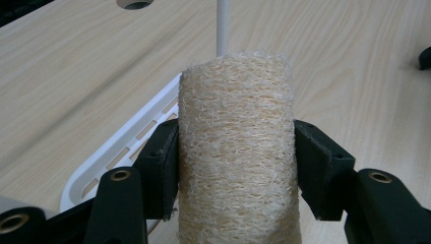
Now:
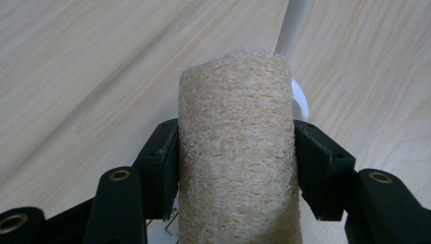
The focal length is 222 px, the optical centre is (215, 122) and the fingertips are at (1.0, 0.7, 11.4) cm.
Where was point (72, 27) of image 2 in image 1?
[83, 46]
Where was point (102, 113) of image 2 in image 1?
[104, 101]
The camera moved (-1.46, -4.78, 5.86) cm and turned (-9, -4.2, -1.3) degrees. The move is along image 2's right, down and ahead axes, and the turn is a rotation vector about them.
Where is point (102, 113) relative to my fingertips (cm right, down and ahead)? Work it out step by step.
Match in image 1: (104, 101)
Lens distortion: small
Corrected for the turn = (104, 101) rotated by (9, 4.2, 1.3) degrees = (122, 64)
Shift in y = 64 - 113 = -49 px
Pixels from centre = 64 - 122 = -58 px
Depth = (focal length * move down - pixels from centre * move ahead) / shift = (222 * (-4.78) - (-58) * 5.86) / (-49) = (-1061.16 - (-339.88)) / (-49) = -721.28 / (-49) = 14.7 cm
Right of the camera = (x - centre x) * depth / focal length = (102 - 215) * 14.7 / 222 = -7.5 cm
Down from the camera = (y - centre y) * depth / focal length = (113 - 122) * 14.7 / 222 = -0.6 cm
Offset = (right, down, depth) - fingertips = (-7.5, -0.6, 14.7) - (1.0, 0.7, 11.4) = (-8.5, -1.3, 3.3) cm
Would the fingertips close on that exact spot? no
